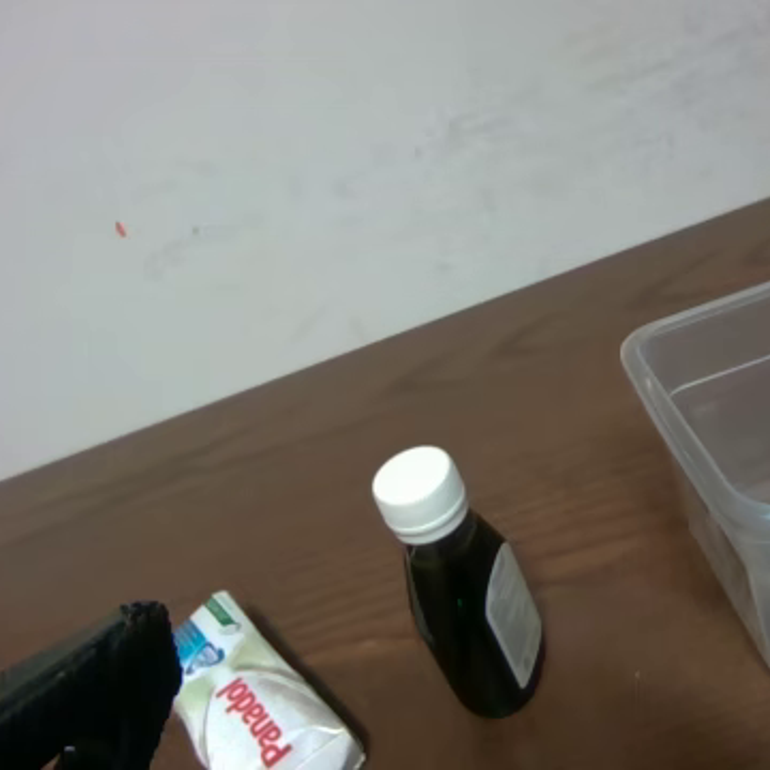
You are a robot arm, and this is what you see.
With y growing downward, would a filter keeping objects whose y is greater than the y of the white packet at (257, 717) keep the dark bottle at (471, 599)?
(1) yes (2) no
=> 2
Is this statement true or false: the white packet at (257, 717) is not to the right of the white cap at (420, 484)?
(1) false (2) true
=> 2
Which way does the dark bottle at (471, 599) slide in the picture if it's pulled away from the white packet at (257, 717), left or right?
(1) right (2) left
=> 1
